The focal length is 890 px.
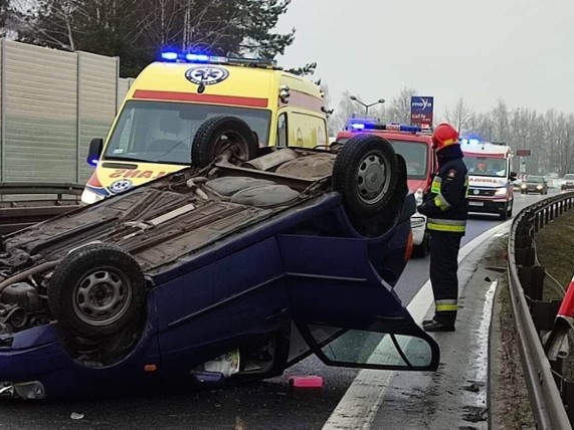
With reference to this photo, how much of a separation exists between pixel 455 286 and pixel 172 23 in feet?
114

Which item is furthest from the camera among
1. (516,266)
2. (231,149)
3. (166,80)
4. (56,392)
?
(166,80)

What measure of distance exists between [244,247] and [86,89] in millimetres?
19414

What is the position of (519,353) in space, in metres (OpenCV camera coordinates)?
(1.44, 0.86, 5.54)

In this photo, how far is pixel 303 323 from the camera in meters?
5.39

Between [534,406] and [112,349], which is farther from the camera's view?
[112,349]

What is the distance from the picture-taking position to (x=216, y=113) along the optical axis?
10087 mm

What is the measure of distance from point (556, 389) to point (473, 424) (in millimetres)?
1430

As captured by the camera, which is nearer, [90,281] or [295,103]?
[90,281]

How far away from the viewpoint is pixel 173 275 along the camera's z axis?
474cm

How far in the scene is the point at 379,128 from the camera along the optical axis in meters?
16.4

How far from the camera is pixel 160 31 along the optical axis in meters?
39.7

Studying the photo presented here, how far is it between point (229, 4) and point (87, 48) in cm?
830

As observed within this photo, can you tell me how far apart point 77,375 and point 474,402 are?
93.8 inches

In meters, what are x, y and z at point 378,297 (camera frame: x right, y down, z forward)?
(0.54, 0.49, 5.30)

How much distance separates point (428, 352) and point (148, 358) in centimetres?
189

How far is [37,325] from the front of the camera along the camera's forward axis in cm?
474

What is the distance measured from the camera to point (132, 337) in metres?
4.73

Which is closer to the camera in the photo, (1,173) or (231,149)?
(231,149)

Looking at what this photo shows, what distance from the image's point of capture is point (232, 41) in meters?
44.9

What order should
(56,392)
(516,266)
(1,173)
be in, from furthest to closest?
(1,173)
(516,266)
(56,392)

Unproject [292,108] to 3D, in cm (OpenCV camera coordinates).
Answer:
(6, -131, 1098)

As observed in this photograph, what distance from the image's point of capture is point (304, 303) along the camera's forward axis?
5277 millimetres
